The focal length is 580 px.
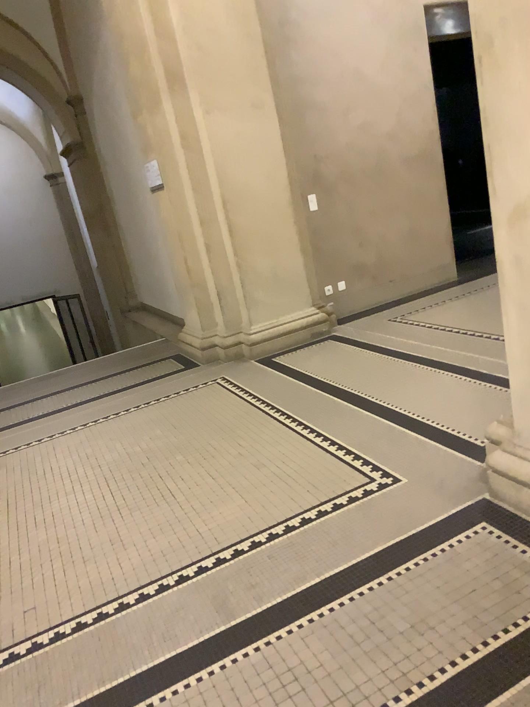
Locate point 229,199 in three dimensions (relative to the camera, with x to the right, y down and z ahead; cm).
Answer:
(-29, -124, 493)

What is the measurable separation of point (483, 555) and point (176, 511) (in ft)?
4.65

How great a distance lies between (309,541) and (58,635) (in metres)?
0.99

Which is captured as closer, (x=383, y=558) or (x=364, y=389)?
(x=383, y=558)

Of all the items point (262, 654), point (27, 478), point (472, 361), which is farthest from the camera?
point (472, 361)

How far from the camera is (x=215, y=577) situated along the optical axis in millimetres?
2260

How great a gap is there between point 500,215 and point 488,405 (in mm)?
1506

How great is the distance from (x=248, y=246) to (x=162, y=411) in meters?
1.64

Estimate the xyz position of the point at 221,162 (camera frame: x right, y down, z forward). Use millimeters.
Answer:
(-360, -1535, 4906)

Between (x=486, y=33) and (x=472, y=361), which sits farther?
(x=472, y=361)

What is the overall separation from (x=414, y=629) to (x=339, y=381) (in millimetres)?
2341

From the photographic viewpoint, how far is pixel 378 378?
3941mm

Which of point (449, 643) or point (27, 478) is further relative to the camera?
point (27, 478)

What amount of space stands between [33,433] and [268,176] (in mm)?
2754

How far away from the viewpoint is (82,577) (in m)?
2.44

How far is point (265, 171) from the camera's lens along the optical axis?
4.88 m

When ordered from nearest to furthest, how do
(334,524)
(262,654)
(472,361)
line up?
(262,654)
(334,524)
(472,361)

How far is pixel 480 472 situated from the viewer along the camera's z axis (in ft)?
8.46

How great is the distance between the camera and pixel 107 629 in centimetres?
210

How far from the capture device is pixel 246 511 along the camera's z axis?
269 centimetres

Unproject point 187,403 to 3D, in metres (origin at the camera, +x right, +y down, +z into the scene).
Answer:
(-0.56, 0.42, 4.32)

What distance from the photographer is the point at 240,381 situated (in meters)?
4.53

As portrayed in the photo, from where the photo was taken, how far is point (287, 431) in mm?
3467
